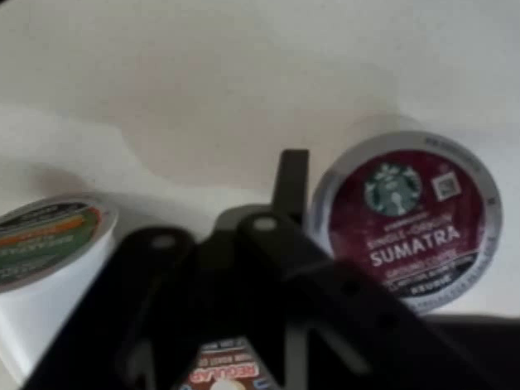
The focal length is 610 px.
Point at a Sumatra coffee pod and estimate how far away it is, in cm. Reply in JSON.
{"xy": [406, 199], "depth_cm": 17.6}
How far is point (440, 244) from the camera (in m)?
0.18
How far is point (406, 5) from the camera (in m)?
0.19
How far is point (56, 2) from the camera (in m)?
0.19
